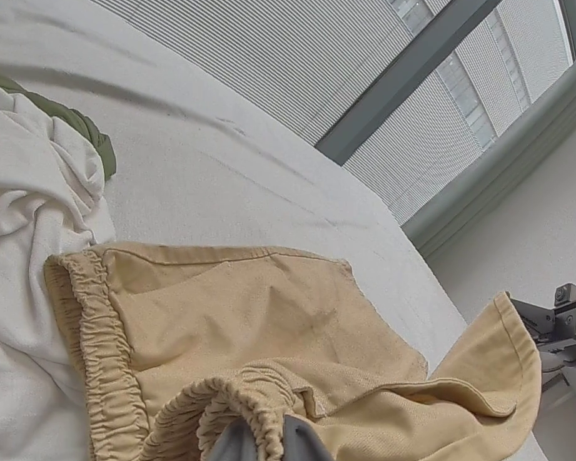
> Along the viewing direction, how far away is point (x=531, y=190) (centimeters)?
Point (x=531, y=190) sits about 173.1 cm away.
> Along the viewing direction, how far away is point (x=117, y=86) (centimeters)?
Point (x=117, y=86) sits about 41.5 cm away.
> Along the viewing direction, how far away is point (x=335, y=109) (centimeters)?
Point (x=335, y=109) sits about 142.9 cm away.
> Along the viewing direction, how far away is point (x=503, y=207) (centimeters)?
Point (x=503, y=207) sits about 183.0 cm away.
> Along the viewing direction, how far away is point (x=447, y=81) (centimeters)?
Point (x=447, y=81) sits about 135.9 cm away.
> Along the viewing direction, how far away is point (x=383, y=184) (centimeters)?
Point (x=383, y=184) sits about 166.3 cm away.
